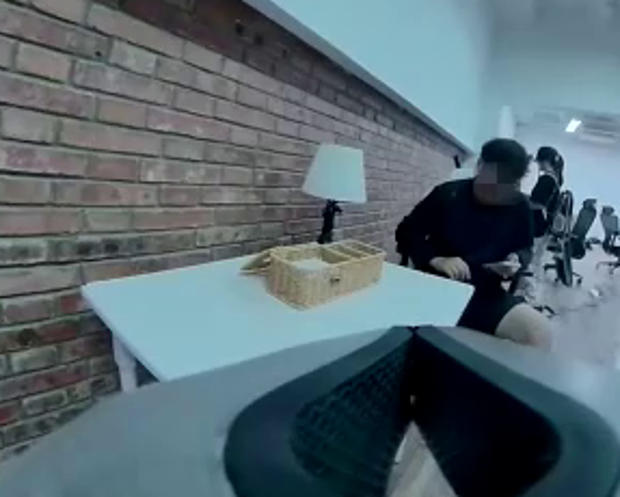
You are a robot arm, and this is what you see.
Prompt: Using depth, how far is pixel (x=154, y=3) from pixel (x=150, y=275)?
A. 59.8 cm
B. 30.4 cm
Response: A. 59.8 cm

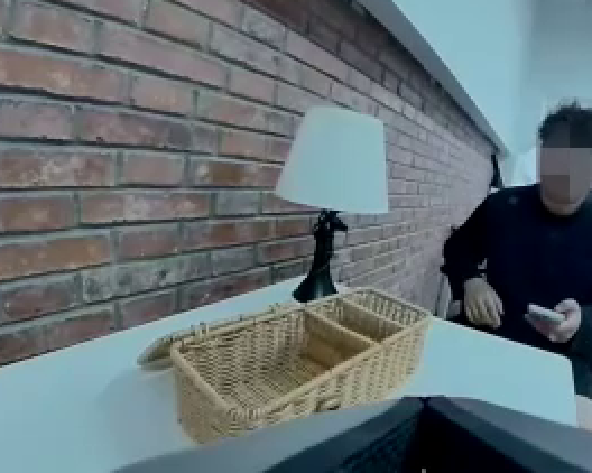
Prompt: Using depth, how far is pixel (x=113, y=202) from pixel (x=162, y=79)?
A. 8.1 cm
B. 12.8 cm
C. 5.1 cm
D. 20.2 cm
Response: D. 20.2 cm

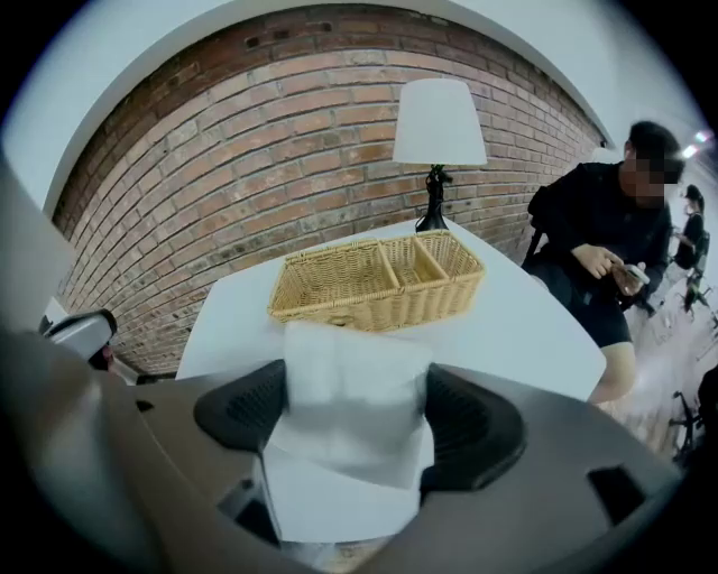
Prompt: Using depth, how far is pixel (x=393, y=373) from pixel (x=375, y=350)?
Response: 1.5 cm

